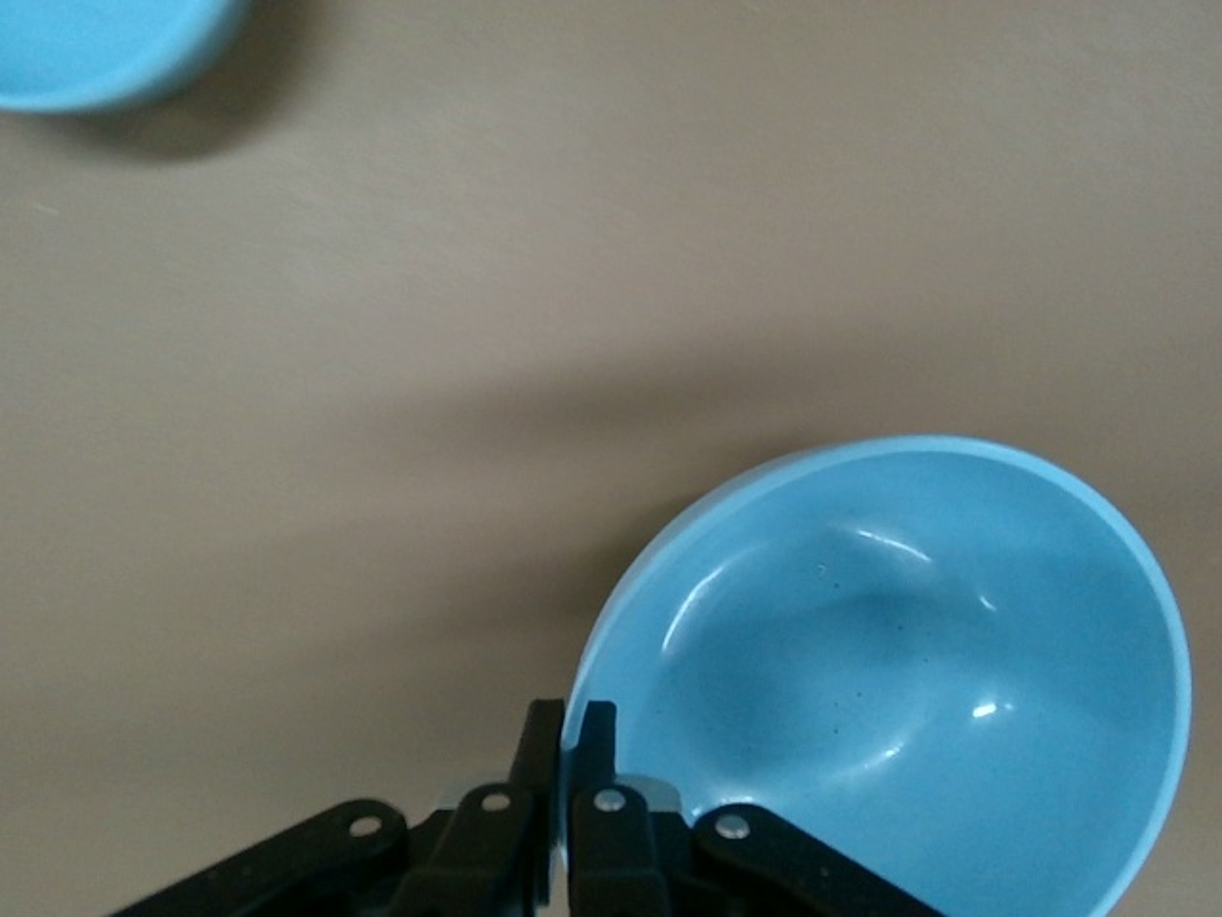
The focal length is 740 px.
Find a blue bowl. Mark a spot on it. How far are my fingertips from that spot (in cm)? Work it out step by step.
Where the fingertips would meet: pixel (570, 746), depth ~ 16.4 cm
Blue bowl: pixel (909, 644), depth ~ 17.6 cm
Ahead = object depth - fingertip depth = 17.6 - 16.4 = 1.2 cm
Right of the fingertips ~ 8.0 cm
Down from the fingertips ~ -2.0 cm
Straight-line distance = sqrt(ahead**2 + right**2 + down**2) = sqrt(1.2**2 + 8.0**2 + (-2.0)**2) = 8.3 cm
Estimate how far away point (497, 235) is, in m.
0.284
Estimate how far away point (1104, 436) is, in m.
0.334
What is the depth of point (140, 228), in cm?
26.8
